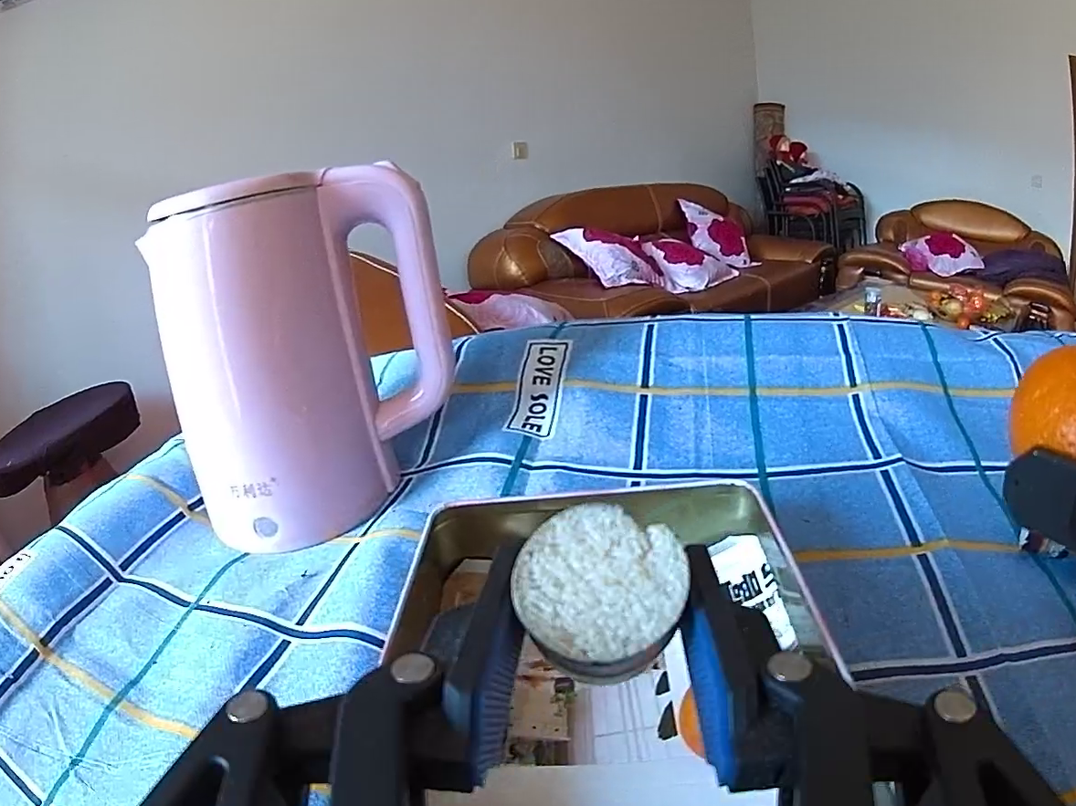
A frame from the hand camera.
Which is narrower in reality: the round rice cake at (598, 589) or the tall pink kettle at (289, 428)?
The round rice cake.

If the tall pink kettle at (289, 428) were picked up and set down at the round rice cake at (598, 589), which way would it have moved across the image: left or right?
Right.

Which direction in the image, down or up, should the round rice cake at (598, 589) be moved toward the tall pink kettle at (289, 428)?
Up.

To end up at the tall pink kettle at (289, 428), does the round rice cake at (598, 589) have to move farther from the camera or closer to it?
Farther.

